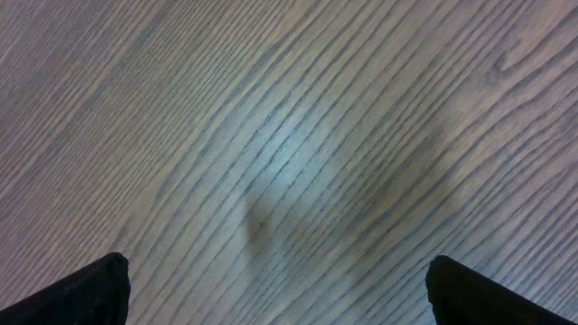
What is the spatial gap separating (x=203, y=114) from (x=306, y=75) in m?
0.08

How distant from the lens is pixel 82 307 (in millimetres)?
72

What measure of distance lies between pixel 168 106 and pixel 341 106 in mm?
121

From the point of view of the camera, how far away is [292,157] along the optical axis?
7.79 inches

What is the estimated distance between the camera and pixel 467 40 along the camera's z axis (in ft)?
0.60

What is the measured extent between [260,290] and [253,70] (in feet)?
0.49

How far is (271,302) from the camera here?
0.20m

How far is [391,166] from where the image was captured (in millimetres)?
189

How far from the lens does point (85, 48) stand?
0.22m

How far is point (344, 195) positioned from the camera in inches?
7.58

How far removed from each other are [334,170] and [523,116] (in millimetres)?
116

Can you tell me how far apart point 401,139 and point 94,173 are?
8.67 inches

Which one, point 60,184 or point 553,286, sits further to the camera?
point 60,184

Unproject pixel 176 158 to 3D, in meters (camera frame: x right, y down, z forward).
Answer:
(-0.080, -0.003, 0.211)

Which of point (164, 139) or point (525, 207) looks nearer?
point (525, 207)

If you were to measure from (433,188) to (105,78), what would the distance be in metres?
0.24

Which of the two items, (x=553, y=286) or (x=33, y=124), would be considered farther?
(x=33, y=124)

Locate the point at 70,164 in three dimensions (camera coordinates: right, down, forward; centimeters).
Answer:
(-16.7, 0.1, 22.4)

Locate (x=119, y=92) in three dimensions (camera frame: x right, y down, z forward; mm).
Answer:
(-126, -52, 219)

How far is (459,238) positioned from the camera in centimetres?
18.2

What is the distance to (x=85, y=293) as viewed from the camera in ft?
0.24
